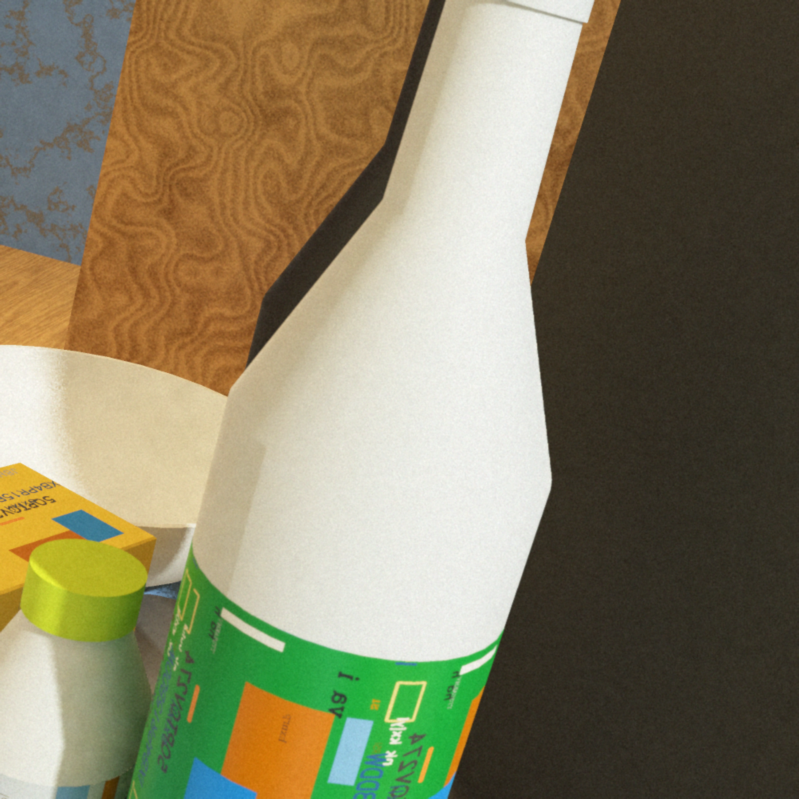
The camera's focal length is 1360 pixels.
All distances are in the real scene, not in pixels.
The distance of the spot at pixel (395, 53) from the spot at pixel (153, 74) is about 0.165 m.
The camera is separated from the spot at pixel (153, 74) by 0.917 m.
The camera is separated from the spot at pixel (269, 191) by 0.931 m.
